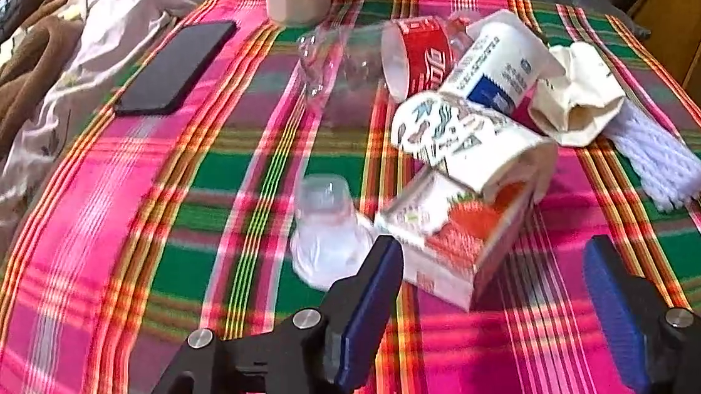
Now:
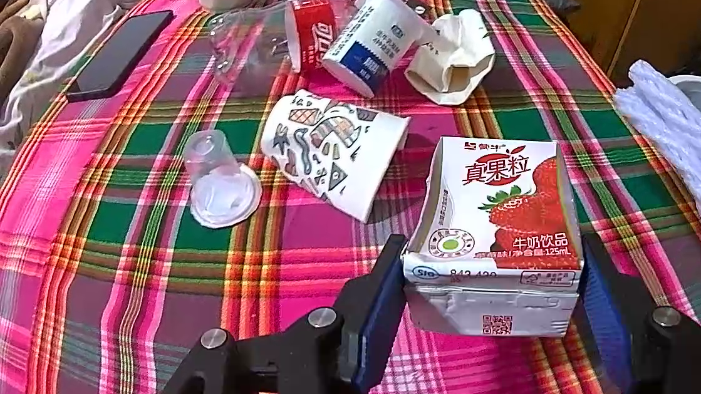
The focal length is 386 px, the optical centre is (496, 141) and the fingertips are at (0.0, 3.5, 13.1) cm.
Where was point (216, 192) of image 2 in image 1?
[323, 244]
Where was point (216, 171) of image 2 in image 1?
[319, 218]
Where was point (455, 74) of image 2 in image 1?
[574, 112]
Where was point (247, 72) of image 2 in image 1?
[338, 98]
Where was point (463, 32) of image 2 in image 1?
[576, 66]
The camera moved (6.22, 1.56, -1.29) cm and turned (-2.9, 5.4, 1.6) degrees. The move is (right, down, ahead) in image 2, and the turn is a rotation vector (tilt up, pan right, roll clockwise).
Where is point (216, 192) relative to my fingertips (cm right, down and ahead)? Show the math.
In image 1: (323, 244)
Lens distortion: too large to triangulate
Estimated depth ~ 17.2 cm
Right of the camera ~ -15.6 cm
Down from the camera ~ 2.8 cm
From the fingertips = (right, down, depth) - fingertips = (-15.6, 2.8, 17.2) - (0.0, 3.5, 13.1) = (-15.6, -0.7, 4.1) cm
Is that point where the fingertips would close? no
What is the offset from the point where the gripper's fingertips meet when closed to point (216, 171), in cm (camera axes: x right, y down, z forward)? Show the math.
In image 1: (319, 218)
Lens distortion: too large to triangulate
Estimated depth ~ 16.0 cm
Right of the camera ~ -14.4 cm
Down from the camera ~ 1.5 cm
From the fingertips = (right, down, depth) - fingertips = (-14.4, 1.5, 16.0) - (0.0, 3.5, 13.1) = (-14.4, -2.0, 2.9) cm
Is that point where the fingertips would close? no
